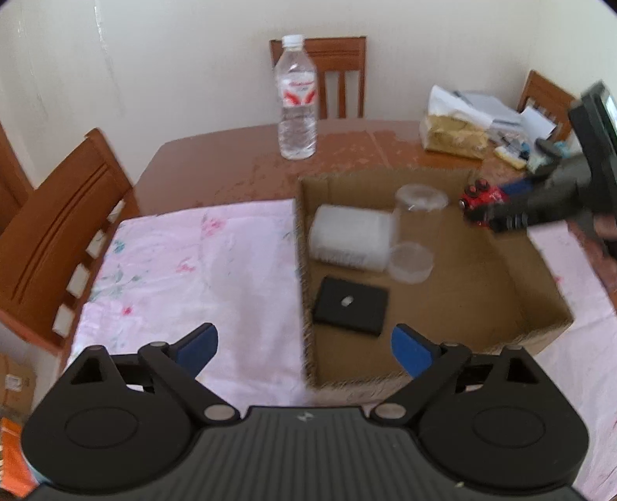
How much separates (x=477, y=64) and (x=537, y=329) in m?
1.410

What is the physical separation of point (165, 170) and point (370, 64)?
101.8 cm

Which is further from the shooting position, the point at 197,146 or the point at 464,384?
the point at 197,146

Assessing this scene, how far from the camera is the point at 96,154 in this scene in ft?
1.404

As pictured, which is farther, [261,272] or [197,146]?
[197,146]

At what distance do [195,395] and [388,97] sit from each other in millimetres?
1413

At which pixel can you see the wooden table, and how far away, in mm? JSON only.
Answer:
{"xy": [230, 168], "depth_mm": 503}

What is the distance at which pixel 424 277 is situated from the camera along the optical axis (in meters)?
0.300

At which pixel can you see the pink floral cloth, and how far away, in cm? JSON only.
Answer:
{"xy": [184, 261], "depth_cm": 35.4}

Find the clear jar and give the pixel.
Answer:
(414, 230)

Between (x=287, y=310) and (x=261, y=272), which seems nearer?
(x=287, y=310)

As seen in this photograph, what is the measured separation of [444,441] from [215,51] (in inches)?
52.50

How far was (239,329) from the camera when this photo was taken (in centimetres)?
28.6

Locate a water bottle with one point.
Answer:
[299, 101]

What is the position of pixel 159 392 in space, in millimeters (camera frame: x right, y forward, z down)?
(-44, 70, 41)

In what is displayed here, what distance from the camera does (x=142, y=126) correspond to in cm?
115.5

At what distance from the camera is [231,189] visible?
45.8 cm

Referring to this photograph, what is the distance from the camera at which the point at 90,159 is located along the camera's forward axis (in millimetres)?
415

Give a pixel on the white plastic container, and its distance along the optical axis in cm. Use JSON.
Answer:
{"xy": [347, 240], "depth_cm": 29.7}

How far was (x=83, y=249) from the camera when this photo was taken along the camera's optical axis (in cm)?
40.8

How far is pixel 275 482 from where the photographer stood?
1.51 inches

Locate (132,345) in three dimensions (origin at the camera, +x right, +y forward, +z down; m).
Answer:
(-0.198, 0.272, 0.106)
